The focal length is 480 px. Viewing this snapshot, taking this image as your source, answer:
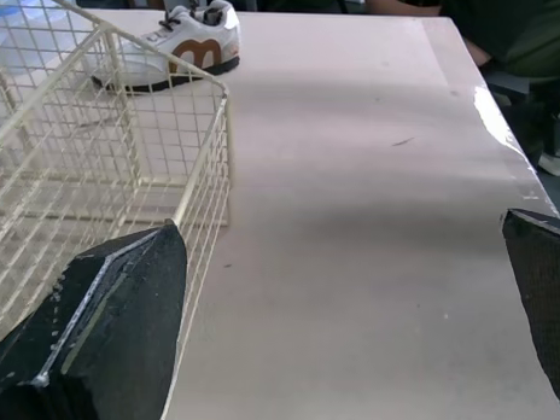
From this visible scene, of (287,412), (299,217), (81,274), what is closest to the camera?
(81,274)

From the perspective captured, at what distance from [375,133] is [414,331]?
21.5 cm

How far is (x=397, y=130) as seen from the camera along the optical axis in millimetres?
440

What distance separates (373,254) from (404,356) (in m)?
0.080

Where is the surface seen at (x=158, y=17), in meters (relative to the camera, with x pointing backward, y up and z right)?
(-0.621, 0.254, -0.159)

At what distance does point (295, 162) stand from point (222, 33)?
18.3 cm

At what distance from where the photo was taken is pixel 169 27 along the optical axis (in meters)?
0.482

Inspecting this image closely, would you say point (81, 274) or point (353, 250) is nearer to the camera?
point (81, 274)

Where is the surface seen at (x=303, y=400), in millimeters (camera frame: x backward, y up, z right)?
(-249, -100, 13)

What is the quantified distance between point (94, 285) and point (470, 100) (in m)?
0.487

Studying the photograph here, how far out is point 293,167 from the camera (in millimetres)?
399

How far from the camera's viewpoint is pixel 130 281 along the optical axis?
73 mm

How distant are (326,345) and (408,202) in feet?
0.476

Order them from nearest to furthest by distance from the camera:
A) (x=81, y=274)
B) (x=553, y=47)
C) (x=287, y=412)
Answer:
(x=81, y=274), (x=287, y=412), (x=553, y=47)

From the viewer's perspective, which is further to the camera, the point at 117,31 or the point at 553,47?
the point at 553,47

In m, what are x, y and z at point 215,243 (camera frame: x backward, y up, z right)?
(-0.334, -0.023, -0.045)

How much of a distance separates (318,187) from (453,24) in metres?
0.414

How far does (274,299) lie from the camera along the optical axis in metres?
0.298

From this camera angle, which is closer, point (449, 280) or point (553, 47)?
point (449, 280)

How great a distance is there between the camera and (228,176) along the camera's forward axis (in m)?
0.347

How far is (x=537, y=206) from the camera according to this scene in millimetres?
360

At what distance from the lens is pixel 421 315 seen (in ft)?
0.941

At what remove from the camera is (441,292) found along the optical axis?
0.300 metres
